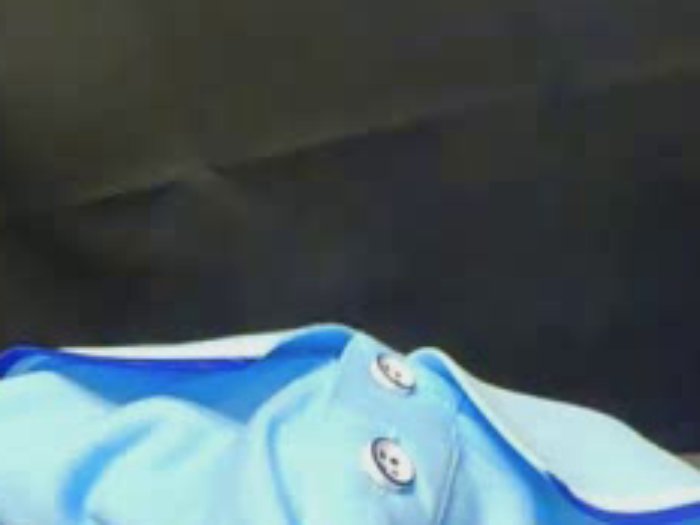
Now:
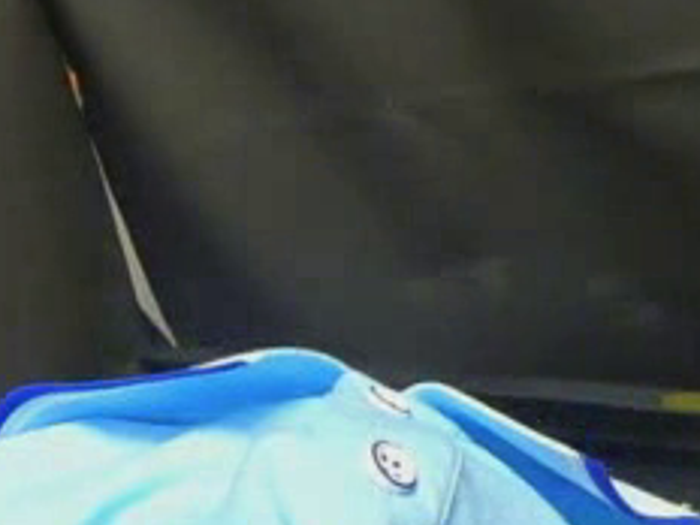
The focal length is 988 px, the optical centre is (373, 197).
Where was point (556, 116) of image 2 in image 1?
[16, 240]
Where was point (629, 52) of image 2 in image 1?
[64, 181]
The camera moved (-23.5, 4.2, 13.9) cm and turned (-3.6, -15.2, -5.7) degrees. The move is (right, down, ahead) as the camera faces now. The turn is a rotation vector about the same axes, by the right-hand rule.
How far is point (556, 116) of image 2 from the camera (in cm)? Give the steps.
Match in image 1: (16, 240)
Lens distortion: too large to triangulate
Depth by eye: about 77.6 cm
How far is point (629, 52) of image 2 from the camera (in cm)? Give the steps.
Match in image 1: (64, 181)
Lens distortion: too large to triangulate
Depth by eye: about 74.0 cm
